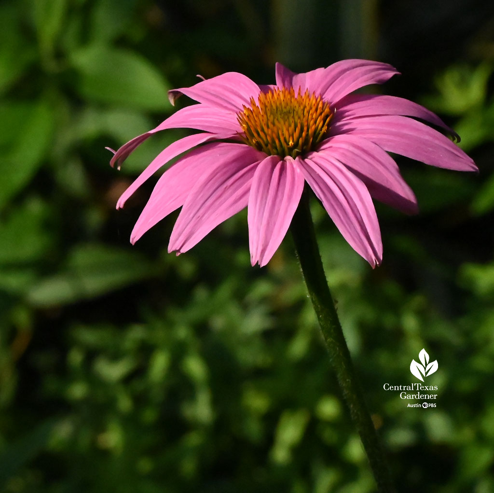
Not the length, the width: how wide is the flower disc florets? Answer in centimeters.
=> My estimate is 2.6 cm.
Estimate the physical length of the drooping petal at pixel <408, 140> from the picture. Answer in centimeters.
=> 4.0 cm or so.
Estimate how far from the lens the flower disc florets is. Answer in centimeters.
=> Depth: 28.2 cm.
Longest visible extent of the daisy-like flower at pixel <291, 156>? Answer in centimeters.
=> Estimated 9.4 cm.
